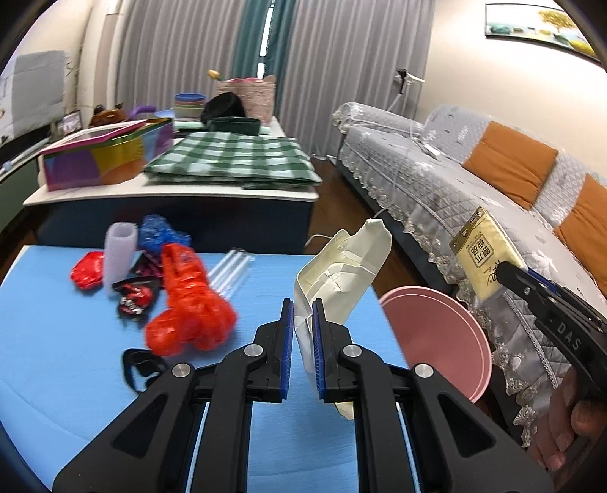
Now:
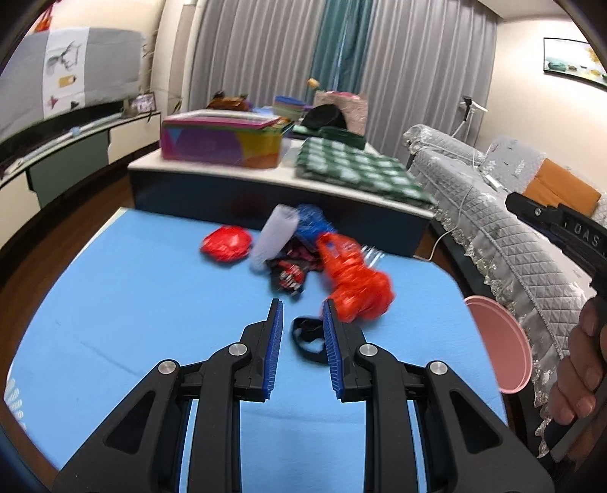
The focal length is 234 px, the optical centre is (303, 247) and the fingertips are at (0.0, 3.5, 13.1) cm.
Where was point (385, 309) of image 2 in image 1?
[221, 335]
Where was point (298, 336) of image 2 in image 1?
[133, 368]
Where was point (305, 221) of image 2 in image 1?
[150, 234]
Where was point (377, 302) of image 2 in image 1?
[201, 329]
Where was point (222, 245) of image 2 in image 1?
[85, 272]
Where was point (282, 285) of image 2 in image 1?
[125, 310]
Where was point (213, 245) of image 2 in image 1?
[77, 273]
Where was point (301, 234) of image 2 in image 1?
[146, 249]
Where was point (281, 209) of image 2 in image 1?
[118, 226]
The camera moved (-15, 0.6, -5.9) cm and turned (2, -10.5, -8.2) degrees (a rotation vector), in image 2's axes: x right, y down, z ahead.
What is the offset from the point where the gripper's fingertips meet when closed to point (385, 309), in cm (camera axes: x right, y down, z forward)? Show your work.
In image 1: (221, 335)
Lens distortion: too large to triangulate
Depth ≈ 26.3 cm
Right of the camera ≈ 9.9 cm
Down from the camera ≈ 7.5 cm
Offset = (right, down, depth) - fingertips = (9.9, 7.5, 26.3) - (0.0, 3.5, 13.1) = (9.9, 4.0, 13.2) cm
Is that point where the fingertips would close? no
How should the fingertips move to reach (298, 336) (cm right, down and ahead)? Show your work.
In image 1: (133, 368)
Lens distortion: too large to triangulate
Depth ≈ 23.6 cm
Right of the camera ≈ -0.5 cm
Down from the camera ≈ 9.4 cm
Offset = (right, down, depth) - fingertips = (-0.5, 9.4, 23.6) - (0.0, 3.5, 13.1) = (-0.5, 5.9, 10.5) cm
Is that point where the fingertips would close? no
